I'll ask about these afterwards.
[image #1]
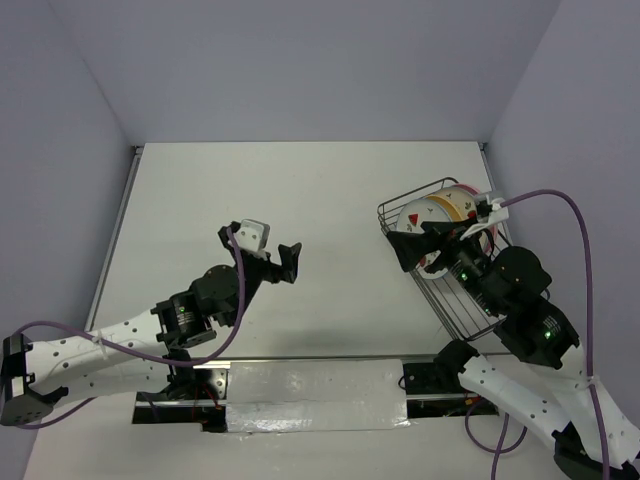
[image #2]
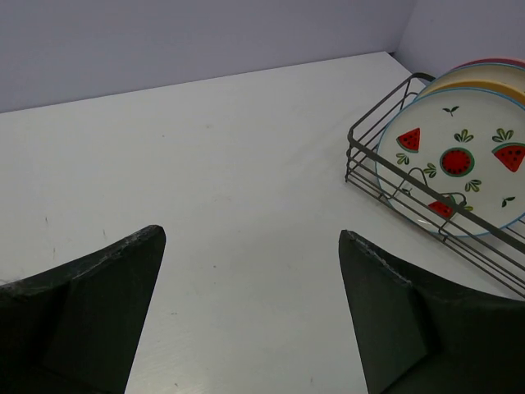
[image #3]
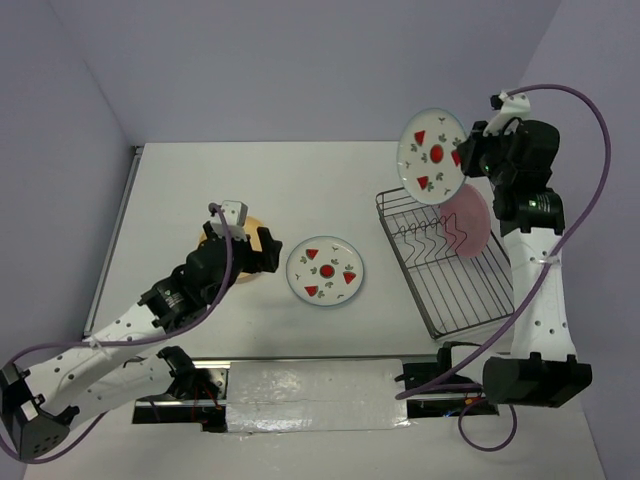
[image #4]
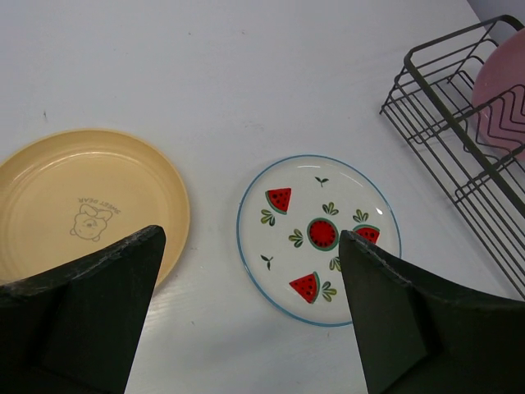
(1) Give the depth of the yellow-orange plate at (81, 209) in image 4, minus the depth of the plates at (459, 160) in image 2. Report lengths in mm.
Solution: -98 mm.
